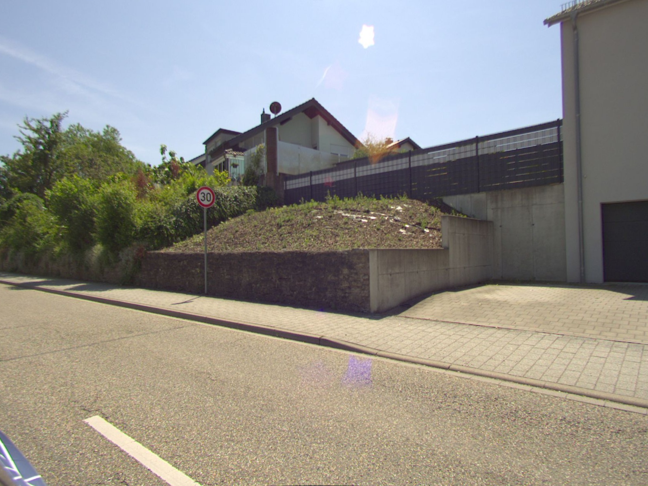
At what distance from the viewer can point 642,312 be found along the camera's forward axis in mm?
6508

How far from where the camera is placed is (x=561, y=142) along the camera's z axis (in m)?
11.7

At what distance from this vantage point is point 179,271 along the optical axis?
12627 mm

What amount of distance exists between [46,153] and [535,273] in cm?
2841

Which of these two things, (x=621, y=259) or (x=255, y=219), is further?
(x=255, y=219)

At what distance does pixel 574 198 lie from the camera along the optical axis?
445 inches

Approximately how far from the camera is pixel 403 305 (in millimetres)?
8328

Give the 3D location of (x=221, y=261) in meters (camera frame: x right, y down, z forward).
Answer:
(-2.85, 0.48, 11.17)

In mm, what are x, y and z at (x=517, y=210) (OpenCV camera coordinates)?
(5912, -973, 12402)

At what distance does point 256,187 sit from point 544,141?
11.7 metres

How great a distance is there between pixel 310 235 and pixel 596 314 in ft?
22.7

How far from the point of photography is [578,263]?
11.3 meters

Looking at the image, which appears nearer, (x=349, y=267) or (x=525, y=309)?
(x=525, y=309)

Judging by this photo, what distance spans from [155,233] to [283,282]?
24.2ft

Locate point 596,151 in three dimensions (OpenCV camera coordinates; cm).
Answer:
(736, -242, 1098)

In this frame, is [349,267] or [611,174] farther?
[611,174]

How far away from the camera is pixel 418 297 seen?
8.85 metres

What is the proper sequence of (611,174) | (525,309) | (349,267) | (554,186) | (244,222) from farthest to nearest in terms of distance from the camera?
(244,222)
(554,186)
(611,174)
(349,267)
(525,309)

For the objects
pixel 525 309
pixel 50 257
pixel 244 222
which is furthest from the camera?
pixel 50 257

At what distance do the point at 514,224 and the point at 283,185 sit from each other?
419 inches

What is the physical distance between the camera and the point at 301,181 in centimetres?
1865

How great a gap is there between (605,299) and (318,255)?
5622 mm

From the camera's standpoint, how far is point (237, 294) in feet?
35.0
